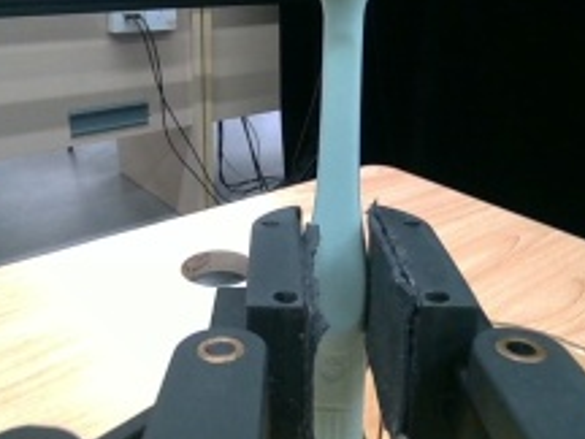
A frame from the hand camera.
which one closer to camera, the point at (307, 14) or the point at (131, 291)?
The point at (131, 291).
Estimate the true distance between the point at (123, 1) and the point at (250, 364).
1185 mm.
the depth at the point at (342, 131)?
97 mm.
